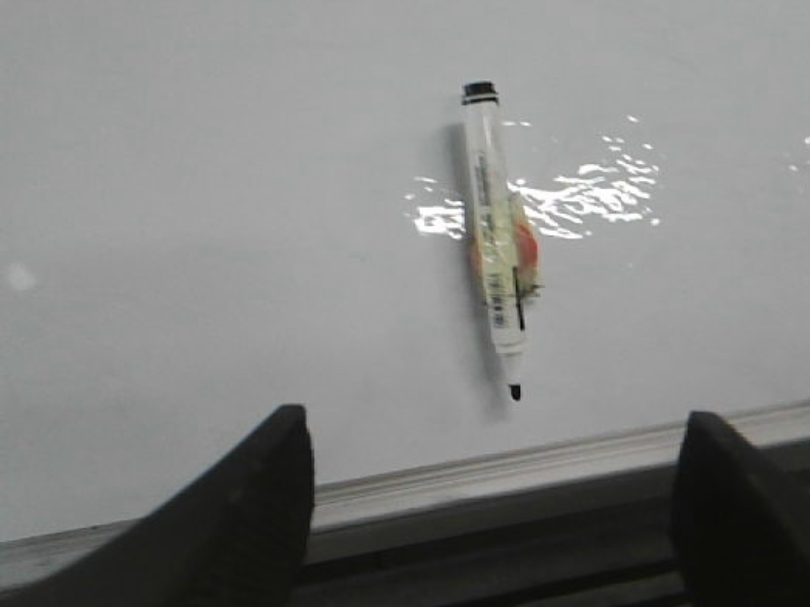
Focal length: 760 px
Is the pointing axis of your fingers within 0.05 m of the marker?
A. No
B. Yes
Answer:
B
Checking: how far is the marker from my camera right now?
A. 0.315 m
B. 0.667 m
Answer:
A
